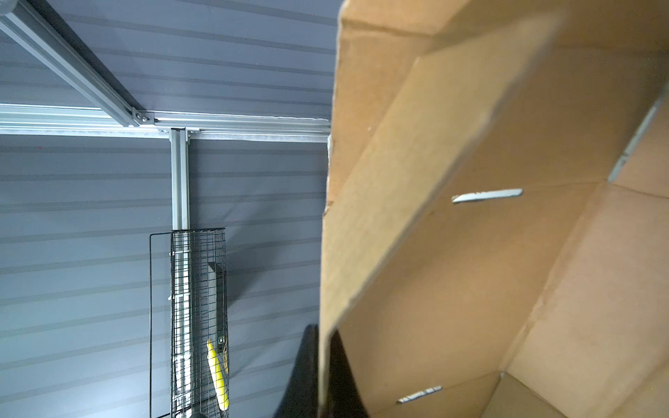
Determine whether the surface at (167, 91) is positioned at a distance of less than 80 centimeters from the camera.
Yes
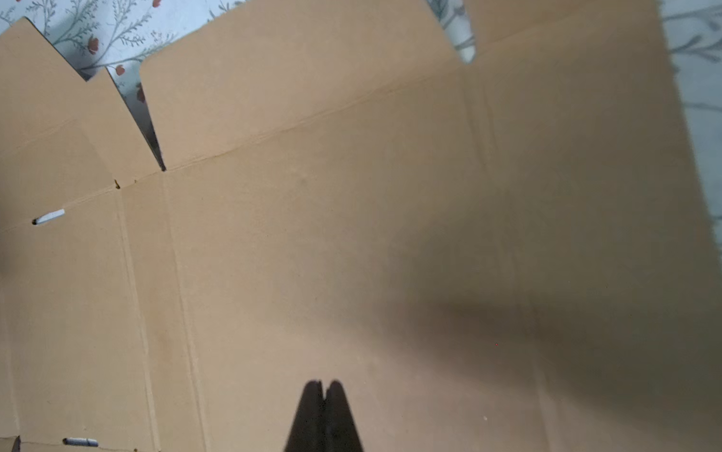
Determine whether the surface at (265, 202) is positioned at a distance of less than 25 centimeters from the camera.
Yes
